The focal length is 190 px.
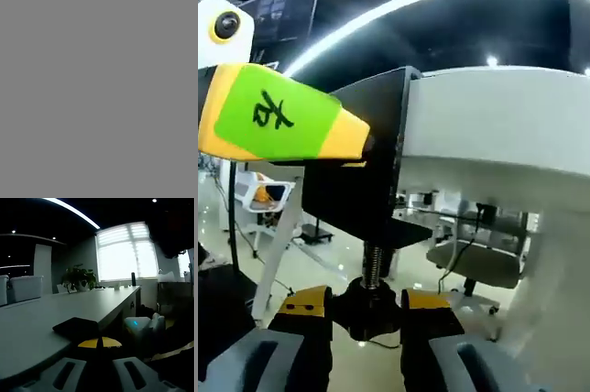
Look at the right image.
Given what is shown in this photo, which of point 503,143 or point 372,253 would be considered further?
point 372,253

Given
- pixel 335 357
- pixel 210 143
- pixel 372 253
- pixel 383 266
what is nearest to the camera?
pixel 210 143

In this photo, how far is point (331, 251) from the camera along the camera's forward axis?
1718 mm

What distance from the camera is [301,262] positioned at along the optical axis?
4.430 ft

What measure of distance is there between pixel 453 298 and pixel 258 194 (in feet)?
5.056

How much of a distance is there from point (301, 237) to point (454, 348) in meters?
2.094

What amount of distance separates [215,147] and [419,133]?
0.054 m

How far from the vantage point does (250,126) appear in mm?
33

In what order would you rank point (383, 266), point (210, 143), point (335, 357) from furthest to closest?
point (383, 266)
point (335, 357)
point (210, 143)

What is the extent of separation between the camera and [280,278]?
103.8cm

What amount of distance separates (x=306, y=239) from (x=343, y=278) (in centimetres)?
77.9

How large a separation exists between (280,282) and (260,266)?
0.254 m

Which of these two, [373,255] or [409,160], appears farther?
[373,255]

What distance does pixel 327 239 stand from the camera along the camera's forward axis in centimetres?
200.8

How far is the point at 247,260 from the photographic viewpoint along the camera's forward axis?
1.065 m

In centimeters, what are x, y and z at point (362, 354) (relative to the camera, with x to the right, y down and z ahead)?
(-10.8, 67.8, 60.8)

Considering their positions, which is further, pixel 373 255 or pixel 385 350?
pixel 385 350

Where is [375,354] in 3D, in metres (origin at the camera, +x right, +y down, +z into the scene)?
(-0.055, 0.683, 0.626)

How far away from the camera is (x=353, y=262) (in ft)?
5.183

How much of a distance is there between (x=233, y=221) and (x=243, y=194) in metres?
0.580

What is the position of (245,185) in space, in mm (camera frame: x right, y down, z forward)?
(-1093, -78, 1130)

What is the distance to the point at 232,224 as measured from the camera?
2.245ft

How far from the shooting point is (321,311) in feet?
0.238
